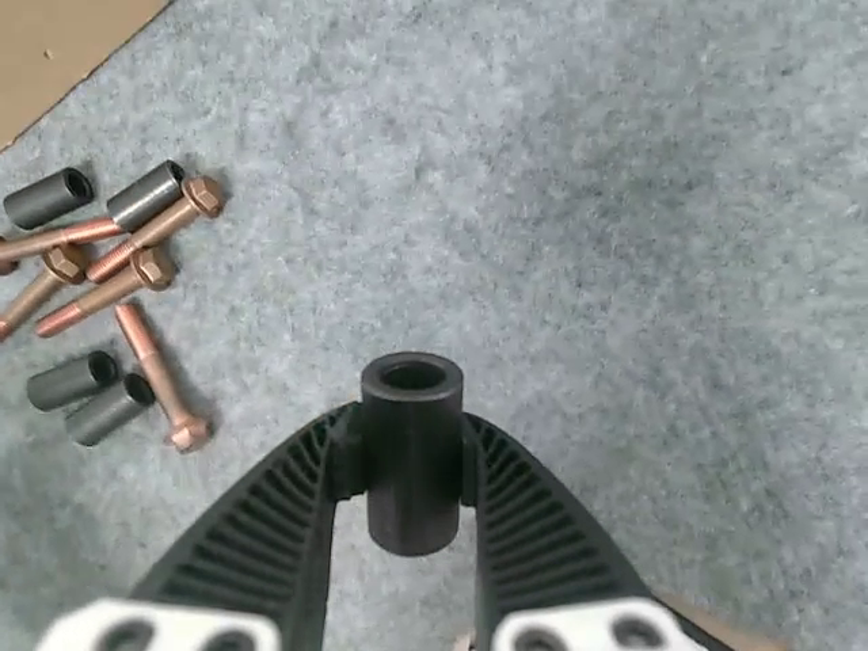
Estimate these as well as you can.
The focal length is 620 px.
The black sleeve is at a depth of 11.9 centimeters.
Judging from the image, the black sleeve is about 4.2 centimeters long.
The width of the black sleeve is 1.9 centimeters.
